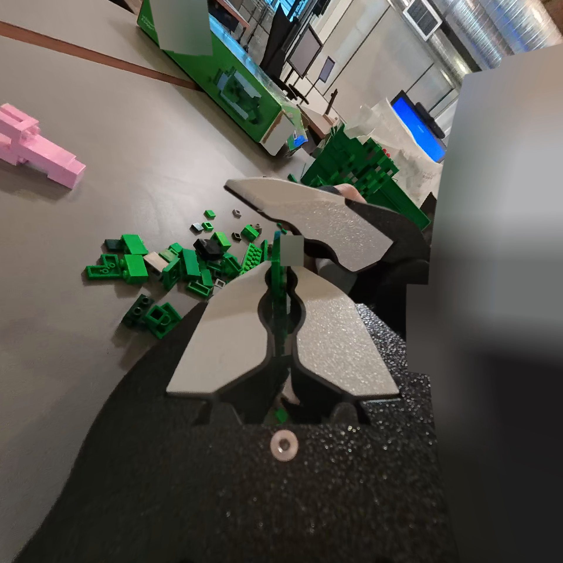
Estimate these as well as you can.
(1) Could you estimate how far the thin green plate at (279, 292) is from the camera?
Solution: That's 5 inches.
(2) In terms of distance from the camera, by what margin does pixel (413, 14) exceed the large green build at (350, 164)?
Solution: About 154 inches further away.
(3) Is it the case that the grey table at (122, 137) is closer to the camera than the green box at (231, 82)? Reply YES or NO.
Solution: YES
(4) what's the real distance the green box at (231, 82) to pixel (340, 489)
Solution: It comes to 21 inches.
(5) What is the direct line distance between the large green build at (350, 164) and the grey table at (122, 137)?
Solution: They're about 12 inches apart.
